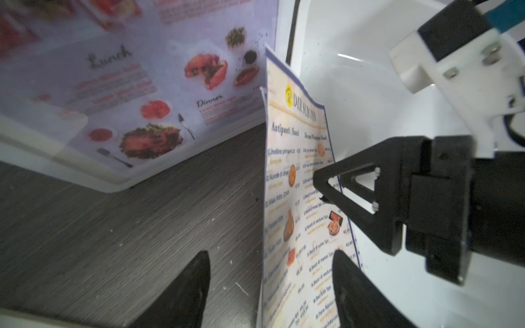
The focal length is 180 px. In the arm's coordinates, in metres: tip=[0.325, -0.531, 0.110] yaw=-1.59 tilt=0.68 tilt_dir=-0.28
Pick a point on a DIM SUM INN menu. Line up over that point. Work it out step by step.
DIM SUM INN menu: at (307, 227)
Going straight down, the gripper lands at: (249, 230)
Error right in the picture ≈ 0.044 m
Error up in the picture ≈ 0.007 m
Picture right, in the arm's axes = (cos(yaw), sin(yaw)) = (cos(-1.59), sin(-1.59)) = (-0.019, -1.000)
Picture up, in the arm's axes = (-sin(yaw), cos(yaw)) = (1.000, -0.019)
Move = error right * picture right + error up * picture up = 0.044 * (-0.019, -1.000) + 0.007 * (1.000, -0.019) = (0.006, -0.044) m
Target = tip + move = (0.325, -0.531) + (0.006, -0.044) = (0.331, -0.575) m
Distance to move = sqrt(0.006^2 + (-0.044)^2) = 0.044 m
Already lined up (within 0.02 m)? 0.044 >= 0.02, so no
